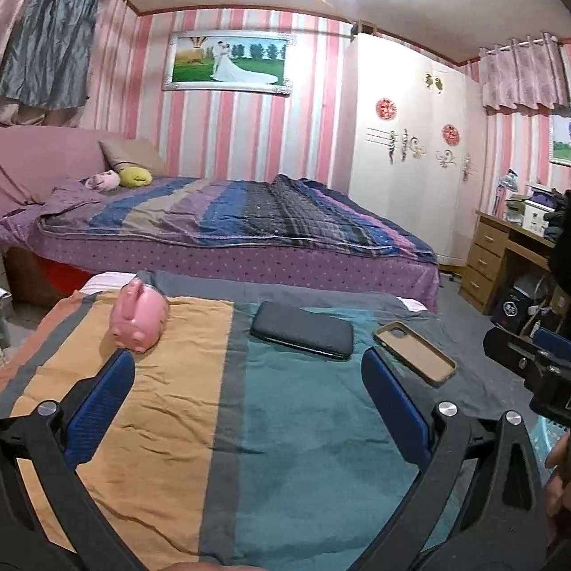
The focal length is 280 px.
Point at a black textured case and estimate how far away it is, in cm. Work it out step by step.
Location: (325, 335)
Opposite edges: (255, 316), (353, 342)
Span in pixels = sqrt((353 - 255)^2 + (342 - 316)^2) = 101 px
Physical span: about 15.2 cm
Distance = focal length * physical span / span in pixels = 280 * 15.2 / 101 = 42.1 cm
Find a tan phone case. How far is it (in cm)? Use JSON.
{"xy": [402, 341], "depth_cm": 39.2}
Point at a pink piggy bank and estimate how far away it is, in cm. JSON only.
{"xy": [140, 310], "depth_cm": 32.5}
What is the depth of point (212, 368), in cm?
33.2
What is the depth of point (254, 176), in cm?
273.1
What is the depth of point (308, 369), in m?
0.344
